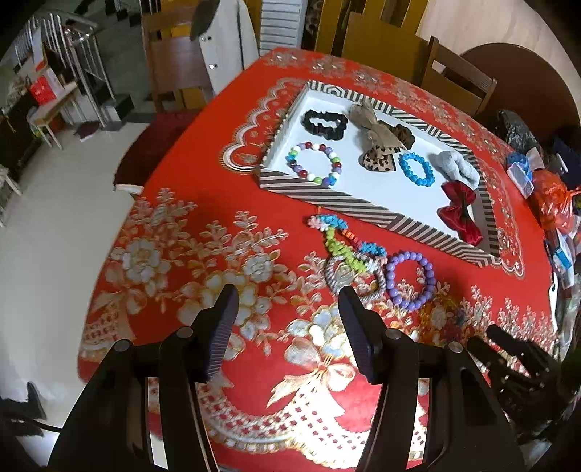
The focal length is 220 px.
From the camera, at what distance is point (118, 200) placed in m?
1.041

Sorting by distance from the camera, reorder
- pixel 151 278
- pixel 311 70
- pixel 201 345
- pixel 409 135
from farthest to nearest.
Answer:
pixel 311 70, pixel 409 135, pixel 151 278, pixel 201 345

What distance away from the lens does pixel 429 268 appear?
0.711ft

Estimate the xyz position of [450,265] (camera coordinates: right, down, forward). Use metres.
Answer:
(0.206, 0.036, 0.229)

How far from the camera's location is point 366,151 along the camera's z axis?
0.941ft

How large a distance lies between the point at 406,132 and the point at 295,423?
1.320ft

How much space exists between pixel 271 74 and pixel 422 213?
0.389 m

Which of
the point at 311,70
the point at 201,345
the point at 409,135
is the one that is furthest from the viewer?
the point at 311,70

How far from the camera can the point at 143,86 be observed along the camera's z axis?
1504 mm

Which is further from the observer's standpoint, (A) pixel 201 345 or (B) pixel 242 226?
(B) pixel 242 226

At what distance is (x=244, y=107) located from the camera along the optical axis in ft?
1.019

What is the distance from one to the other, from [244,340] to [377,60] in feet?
3.624

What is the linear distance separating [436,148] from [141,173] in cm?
82.7

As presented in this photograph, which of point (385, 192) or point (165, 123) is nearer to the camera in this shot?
point (385, 192)

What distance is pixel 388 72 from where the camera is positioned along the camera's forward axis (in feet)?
2.378

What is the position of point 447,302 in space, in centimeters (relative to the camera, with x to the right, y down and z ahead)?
(18.8, 7.6, 20.8)

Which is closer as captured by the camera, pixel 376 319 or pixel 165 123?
pixel 376 319

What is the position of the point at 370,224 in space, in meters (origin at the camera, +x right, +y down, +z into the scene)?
(0.091, -0.015, 0.237)

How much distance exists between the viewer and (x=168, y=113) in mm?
768

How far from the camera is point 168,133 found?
70.9cm

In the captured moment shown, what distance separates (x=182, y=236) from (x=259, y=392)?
0.167 meters

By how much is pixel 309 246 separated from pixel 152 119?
6.167 ft

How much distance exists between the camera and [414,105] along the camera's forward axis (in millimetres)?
396
